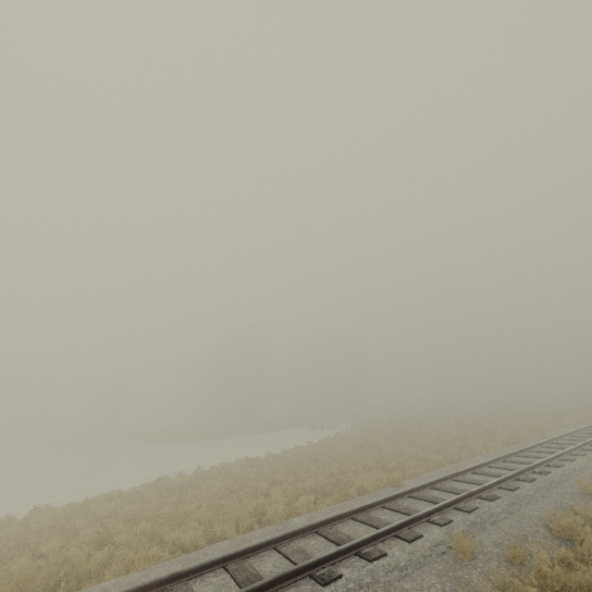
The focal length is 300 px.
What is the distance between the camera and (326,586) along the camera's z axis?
18.0 feet

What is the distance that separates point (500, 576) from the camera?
5.73 metres

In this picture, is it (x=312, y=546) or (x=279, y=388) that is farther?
(x=279, y=388)

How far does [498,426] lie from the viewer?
79.9 ft

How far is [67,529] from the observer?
9961mm

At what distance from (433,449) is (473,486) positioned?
859cm

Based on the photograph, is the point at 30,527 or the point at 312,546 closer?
the point at 312,546

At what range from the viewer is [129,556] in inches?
311

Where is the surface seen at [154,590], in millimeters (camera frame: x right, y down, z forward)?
(-2725, 5692, 5719)

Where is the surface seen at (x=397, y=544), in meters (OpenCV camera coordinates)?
(2.31, 5.67, 6.75)

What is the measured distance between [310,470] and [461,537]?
10870 mm

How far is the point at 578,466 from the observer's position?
1125cm

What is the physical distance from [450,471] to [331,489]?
201 inches

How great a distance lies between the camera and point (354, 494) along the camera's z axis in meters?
11.1

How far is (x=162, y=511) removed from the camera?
37.0 feet

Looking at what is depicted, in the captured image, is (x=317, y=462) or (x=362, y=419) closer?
(x=317, y=462)

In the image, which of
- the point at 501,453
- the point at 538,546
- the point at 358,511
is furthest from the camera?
the point at 501,453

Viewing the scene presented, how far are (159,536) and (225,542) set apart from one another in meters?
2.78

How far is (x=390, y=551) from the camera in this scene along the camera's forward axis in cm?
646

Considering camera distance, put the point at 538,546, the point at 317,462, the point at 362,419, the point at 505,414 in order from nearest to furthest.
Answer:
the point at 538,546, the point at 317,462, the point at 505,414, the point at 362,419

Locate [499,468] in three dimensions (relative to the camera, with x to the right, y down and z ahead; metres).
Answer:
(8.05, 6.84, 11.73)
